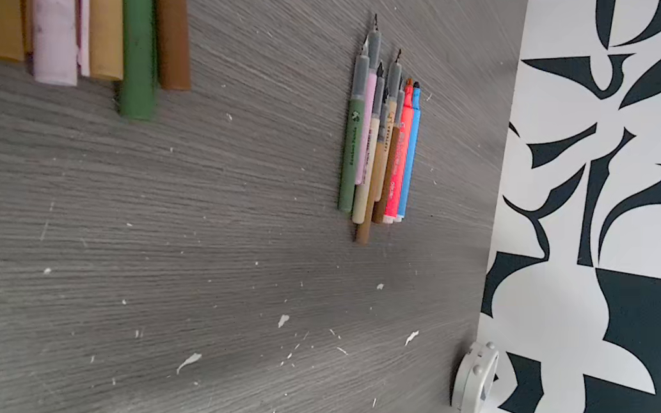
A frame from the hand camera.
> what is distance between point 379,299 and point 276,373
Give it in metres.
0.147m
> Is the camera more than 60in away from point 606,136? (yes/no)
no
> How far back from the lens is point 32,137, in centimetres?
17.0cm
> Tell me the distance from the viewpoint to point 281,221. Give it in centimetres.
28.7cm
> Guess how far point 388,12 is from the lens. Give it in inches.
14.6in
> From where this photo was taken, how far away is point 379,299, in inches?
16.2in
